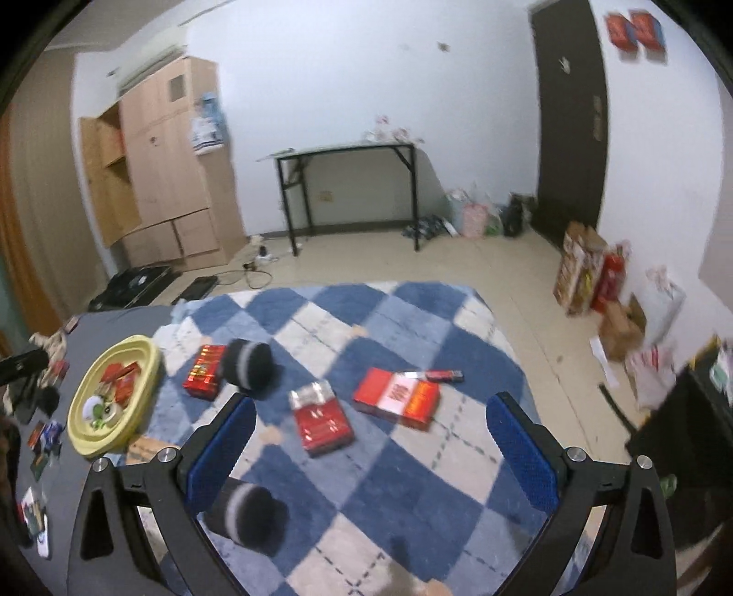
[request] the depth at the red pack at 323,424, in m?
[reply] I'd say 0.312 m.
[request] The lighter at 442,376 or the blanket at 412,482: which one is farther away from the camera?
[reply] The lighter sits farther back.
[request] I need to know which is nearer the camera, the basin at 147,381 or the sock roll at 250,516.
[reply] It looks like the sock roll is nearer.
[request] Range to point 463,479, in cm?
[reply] Depth: 25.3 cm.
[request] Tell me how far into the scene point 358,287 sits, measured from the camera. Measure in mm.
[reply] Approximately 545 mm.
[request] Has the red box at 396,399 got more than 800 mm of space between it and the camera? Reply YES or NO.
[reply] NO
